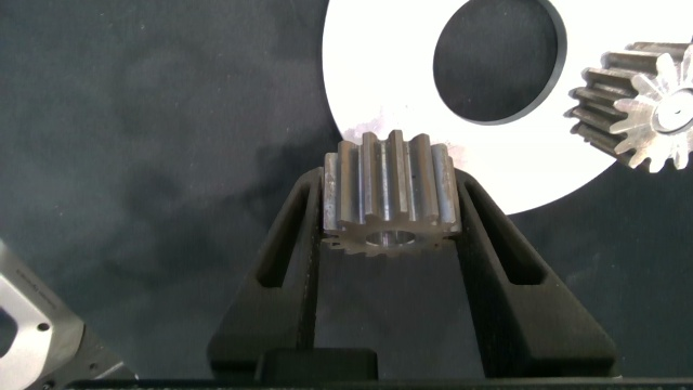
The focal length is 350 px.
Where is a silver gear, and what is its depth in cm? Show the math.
Pixel: (391, 202)
Endpoints: (323, 201), (455, 186)
Size in pixels = √((455 − 323)² + (201 − 186)²) = 133 px
Physical size ≈ 3.8 cm
Depth = focal length × physical size / size in pixels = 350 × 3.8 / 133 = 10.0 cm
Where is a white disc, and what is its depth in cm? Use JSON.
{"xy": [531, 161], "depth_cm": 15.3}
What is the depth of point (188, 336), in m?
0.219
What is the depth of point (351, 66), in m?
0.142
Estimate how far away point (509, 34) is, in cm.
13.6
